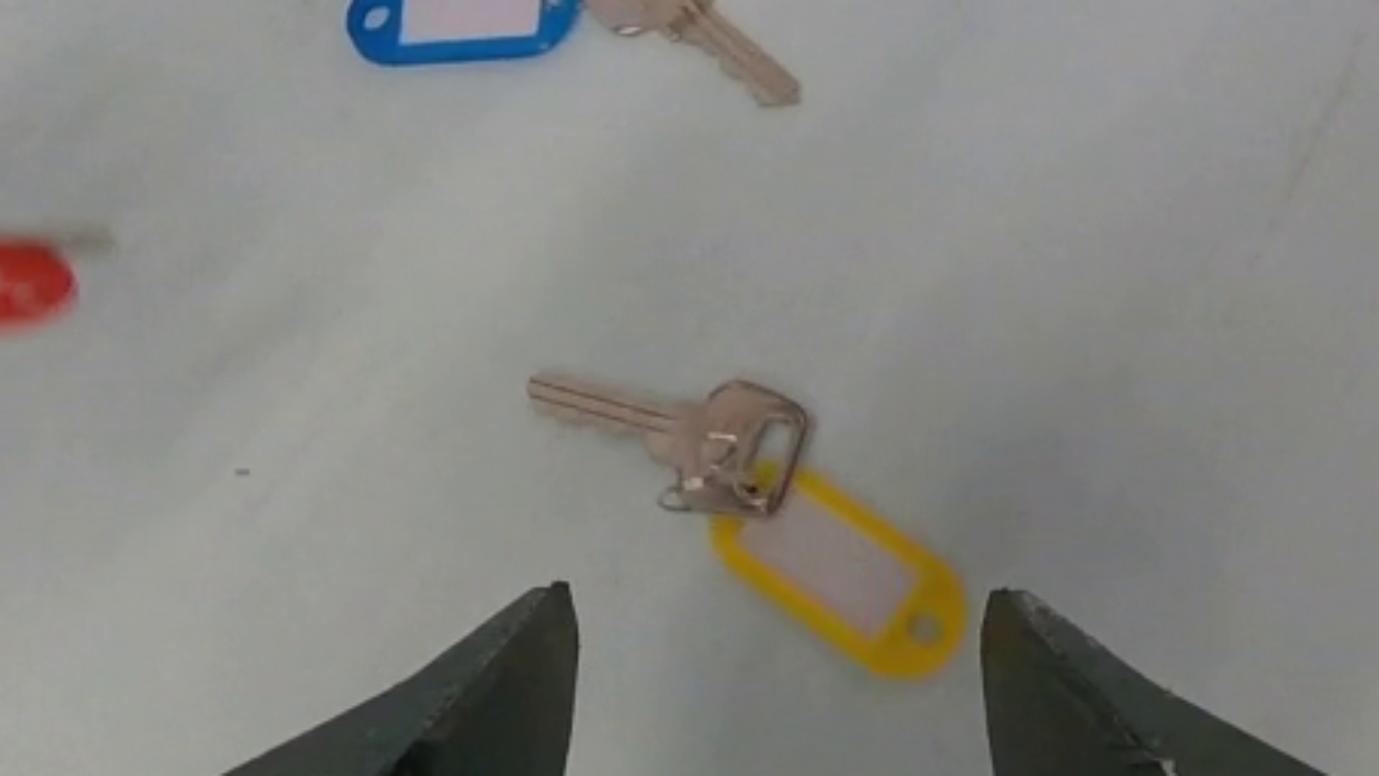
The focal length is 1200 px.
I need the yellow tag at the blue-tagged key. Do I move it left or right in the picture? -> left
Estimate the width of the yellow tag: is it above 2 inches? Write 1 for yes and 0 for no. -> 0
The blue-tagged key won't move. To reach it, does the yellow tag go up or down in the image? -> up
